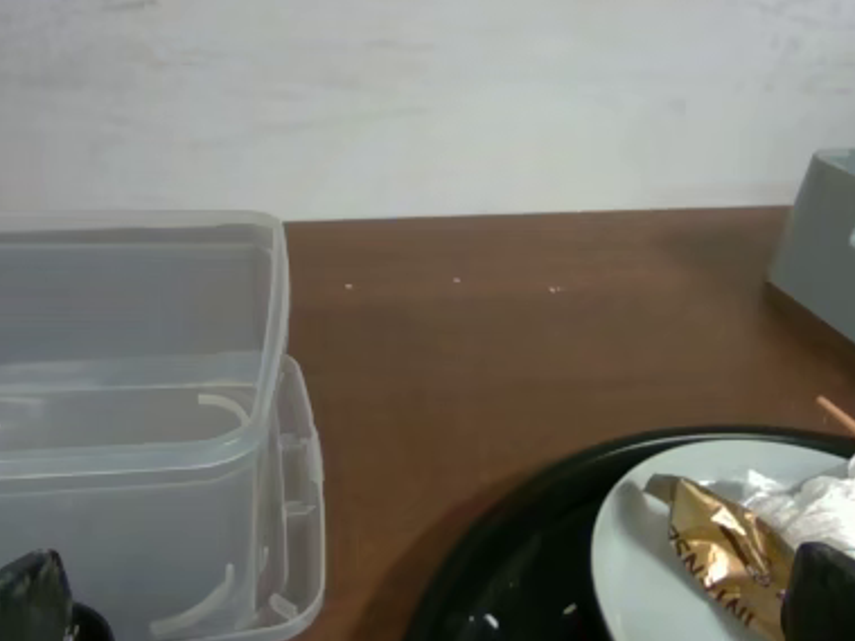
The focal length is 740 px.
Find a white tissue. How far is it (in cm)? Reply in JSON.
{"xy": [831, 511], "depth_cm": 30.3}
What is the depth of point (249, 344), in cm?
39.6
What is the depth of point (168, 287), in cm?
37.4
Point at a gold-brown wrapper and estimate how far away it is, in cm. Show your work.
Location: (736, 556)
Endpoints: (700, 581), (756, 519)
Size in pixels = √((756 − 700)² + (581 − 519)²) = 84 px
Real size ≈ 3.6 cm
Depth = focal length × real size / size in pixels = 740 × 3.6 / 84 = 31.7 cm
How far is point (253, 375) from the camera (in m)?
0.405
